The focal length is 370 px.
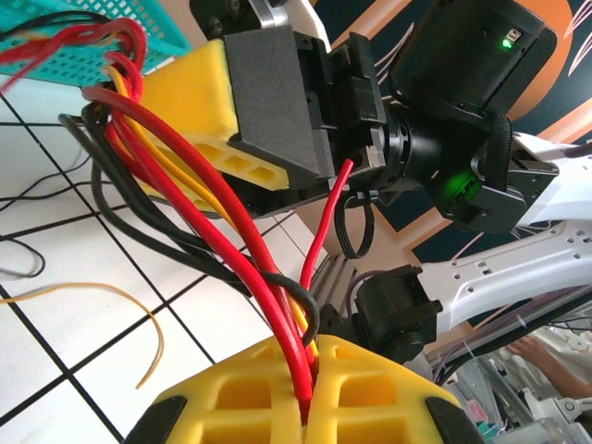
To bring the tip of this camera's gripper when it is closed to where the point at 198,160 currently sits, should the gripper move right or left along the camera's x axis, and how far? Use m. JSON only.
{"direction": "left", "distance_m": 0.019}

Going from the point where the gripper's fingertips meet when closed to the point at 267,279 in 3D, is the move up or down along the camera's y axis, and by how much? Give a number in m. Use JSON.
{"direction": "up", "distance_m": 0.024}

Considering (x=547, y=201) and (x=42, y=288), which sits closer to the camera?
(x=42, y=288)

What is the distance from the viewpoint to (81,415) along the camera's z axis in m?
0.216

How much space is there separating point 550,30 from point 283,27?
0.461 feet

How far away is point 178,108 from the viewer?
0.116m

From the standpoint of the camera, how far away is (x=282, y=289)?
0.069m

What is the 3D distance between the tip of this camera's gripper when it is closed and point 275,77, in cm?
9.3

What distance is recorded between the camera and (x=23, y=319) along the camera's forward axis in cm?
22.4

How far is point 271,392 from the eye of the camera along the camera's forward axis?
68 millimetres

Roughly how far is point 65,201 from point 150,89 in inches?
9.17

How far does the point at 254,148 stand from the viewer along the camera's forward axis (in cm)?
12.0

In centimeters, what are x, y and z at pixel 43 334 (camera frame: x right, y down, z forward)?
(-15.8, 6.9, 22.8)

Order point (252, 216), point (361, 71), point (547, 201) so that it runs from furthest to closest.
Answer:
point (547, 201) → point (252, 216) → point (361, 71)

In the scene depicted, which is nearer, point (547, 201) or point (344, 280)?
point (547, 201)

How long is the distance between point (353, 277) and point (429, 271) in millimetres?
321

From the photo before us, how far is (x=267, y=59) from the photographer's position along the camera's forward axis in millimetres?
128

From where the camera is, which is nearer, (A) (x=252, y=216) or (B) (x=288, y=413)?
(B) (x=288, y=413)

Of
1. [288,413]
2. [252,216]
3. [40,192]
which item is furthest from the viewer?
[40,192]

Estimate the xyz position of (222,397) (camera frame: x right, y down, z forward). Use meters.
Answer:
(-0.014, 0.033, 0.070)

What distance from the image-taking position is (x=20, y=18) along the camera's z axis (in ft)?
0.904

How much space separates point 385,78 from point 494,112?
1.601 ft

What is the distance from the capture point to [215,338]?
0.337 meters

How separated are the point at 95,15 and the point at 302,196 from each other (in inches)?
10.30

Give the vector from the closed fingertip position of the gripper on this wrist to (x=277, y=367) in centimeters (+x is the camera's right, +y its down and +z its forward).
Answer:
(-0.5, -0.5, -2.0)

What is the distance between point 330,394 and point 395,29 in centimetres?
68.8

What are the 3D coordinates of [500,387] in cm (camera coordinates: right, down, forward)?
(61.6, 48.6, 108.0)
